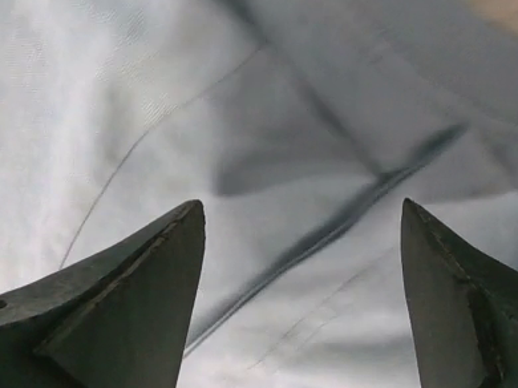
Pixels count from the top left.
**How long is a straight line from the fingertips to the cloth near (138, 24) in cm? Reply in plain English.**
Measured at the fingertips, my distance to the cloth near (138, 24) is 6.7 centimetres.

